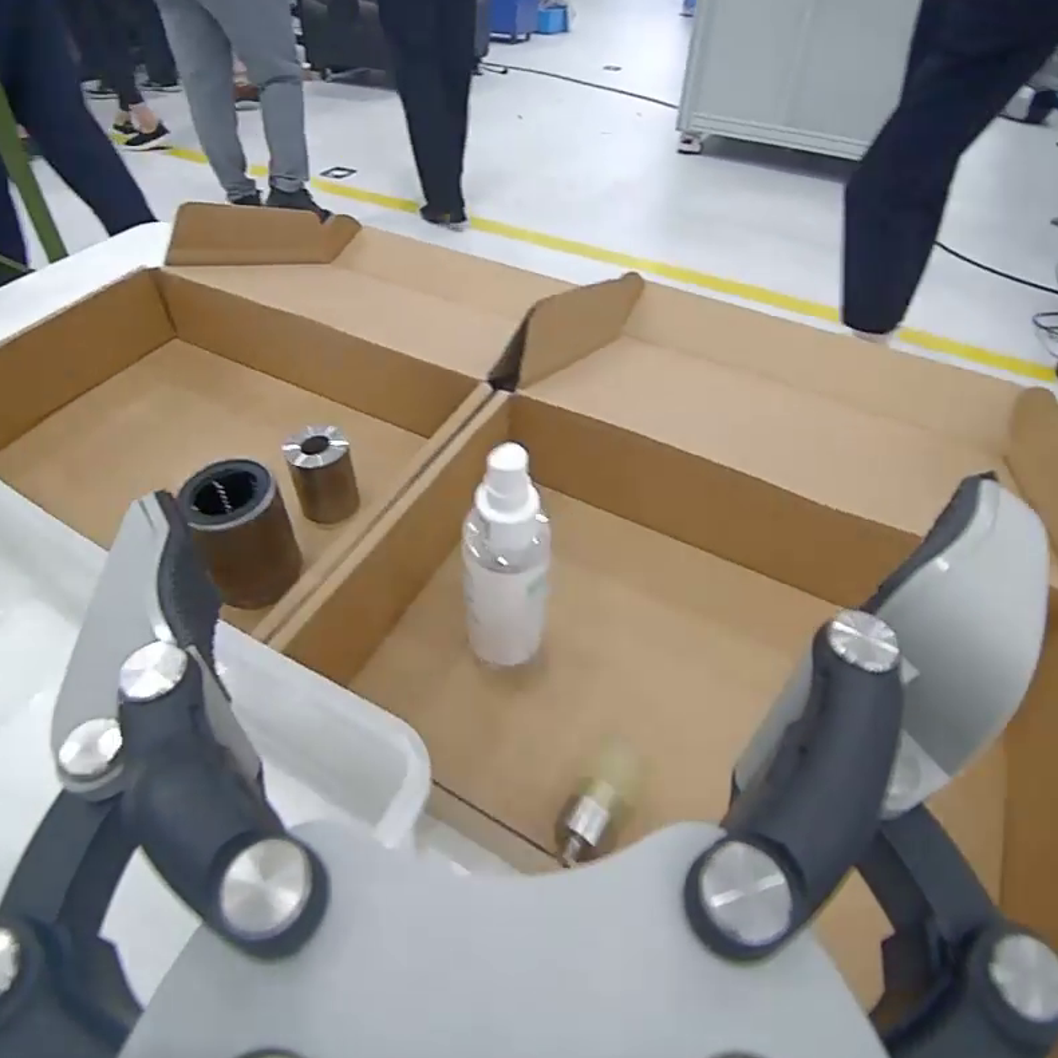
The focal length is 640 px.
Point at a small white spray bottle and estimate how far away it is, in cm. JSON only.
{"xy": [506, 533], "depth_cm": 26.5}
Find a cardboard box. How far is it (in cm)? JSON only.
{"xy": [733, 469], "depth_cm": 35.2}
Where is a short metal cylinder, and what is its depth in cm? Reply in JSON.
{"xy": [322, 460], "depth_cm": 37.4}
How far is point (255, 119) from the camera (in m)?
2.859
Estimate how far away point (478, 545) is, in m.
0.274
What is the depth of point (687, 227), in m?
2.102
